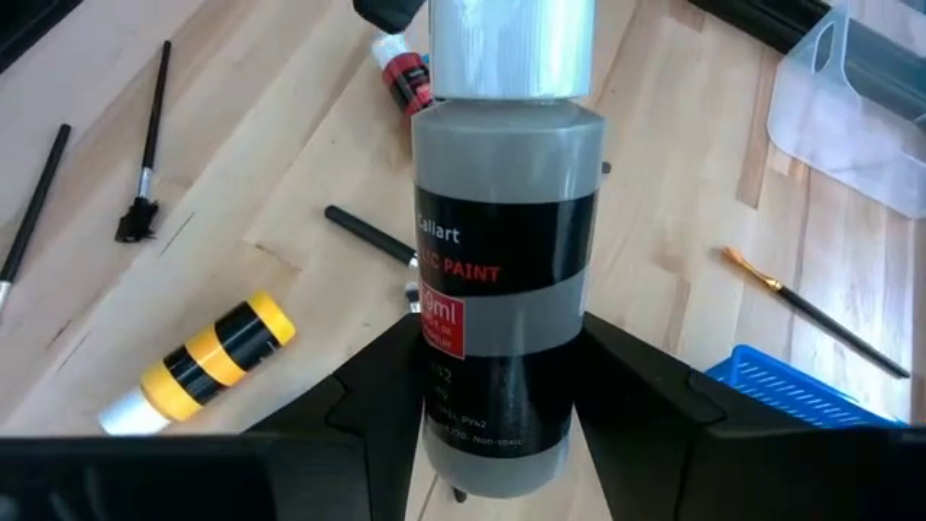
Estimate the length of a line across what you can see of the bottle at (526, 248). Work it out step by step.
Real size ≈ 3.0 cm
Endpoints: (418, 248), (589, 248)
Apparent size = 589 − 418 = 171 px
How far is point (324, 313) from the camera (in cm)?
29.8
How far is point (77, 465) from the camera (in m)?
0.04
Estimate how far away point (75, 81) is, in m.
0.31
